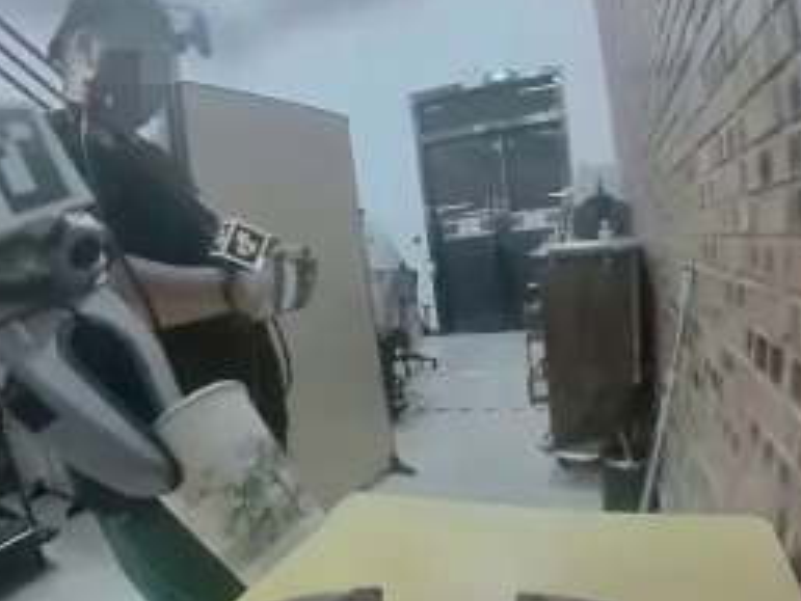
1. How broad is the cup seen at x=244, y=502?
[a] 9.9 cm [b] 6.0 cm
b
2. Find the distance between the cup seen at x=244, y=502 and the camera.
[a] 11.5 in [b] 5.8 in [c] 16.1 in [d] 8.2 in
d
